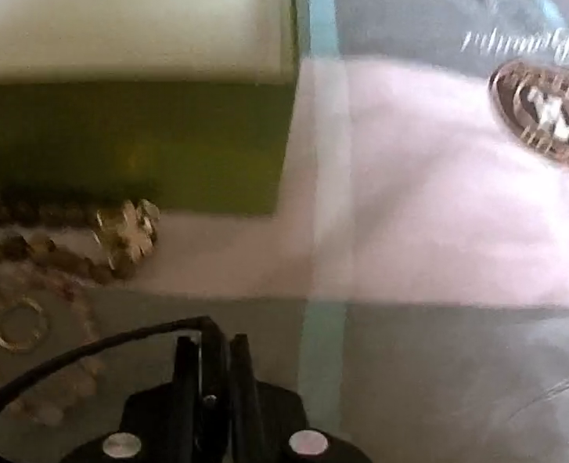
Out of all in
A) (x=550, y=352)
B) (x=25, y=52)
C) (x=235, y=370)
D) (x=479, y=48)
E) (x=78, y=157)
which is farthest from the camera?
(x=479, y=48)

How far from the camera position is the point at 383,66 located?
0.241m

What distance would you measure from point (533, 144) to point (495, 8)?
0.111 metres

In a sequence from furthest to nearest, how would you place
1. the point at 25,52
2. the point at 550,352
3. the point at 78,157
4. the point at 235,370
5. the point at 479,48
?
the point at 479,48, the point at 25,52, the point at 550,352, the point at 78,157, the point at 235,370

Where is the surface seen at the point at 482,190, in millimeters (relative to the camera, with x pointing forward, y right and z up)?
(208, 91, 18)

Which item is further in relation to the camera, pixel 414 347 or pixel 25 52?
pixel 25 52

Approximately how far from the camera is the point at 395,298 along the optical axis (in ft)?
0.580

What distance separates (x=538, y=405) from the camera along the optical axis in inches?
6.33

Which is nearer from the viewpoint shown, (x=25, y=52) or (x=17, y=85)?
(x=17, y=85)

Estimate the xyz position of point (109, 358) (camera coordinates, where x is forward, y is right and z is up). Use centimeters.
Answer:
(15.2, -5.9, -4.4)

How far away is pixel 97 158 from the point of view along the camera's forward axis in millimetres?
152

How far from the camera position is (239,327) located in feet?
0.538

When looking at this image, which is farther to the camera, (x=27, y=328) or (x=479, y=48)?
(x=479, y=48)

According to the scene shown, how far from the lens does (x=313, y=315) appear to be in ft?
0.558

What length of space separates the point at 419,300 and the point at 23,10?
0.888 feet

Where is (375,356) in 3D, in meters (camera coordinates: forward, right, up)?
(0.165, 0.033, -0.044)

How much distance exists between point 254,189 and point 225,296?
39 millimetres

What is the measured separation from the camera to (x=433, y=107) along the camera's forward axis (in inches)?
9.05

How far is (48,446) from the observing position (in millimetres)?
134

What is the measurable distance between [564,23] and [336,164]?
0.252 metres

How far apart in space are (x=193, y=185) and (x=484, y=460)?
14.5cm

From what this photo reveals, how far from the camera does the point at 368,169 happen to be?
0.205 meters

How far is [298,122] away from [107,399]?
0.141m
